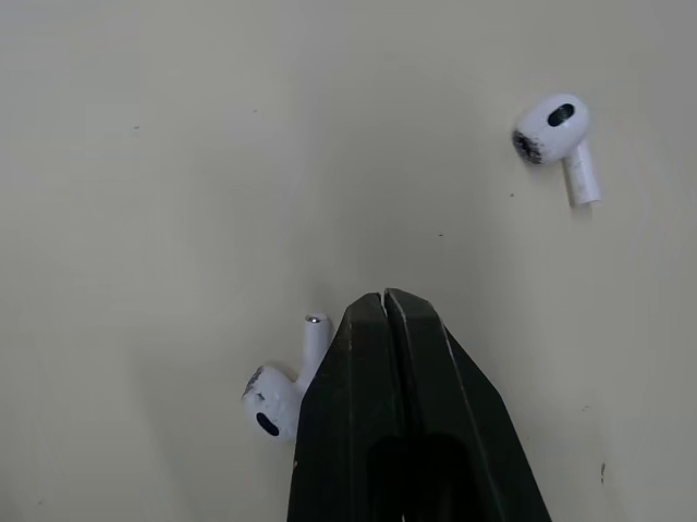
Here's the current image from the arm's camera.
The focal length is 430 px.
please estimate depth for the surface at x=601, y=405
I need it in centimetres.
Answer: 11.6 cm.
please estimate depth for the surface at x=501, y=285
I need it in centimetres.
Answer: 11.7 cm.
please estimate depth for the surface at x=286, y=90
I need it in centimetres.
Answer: 10.8 cm.
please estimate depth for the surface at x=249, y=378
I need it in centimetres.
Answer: 10.8 cm.
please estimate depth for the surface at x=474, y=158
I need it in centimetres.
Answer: 11.4 cm.
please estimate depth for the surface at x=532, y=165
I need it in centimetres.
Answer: 11.6 cm.
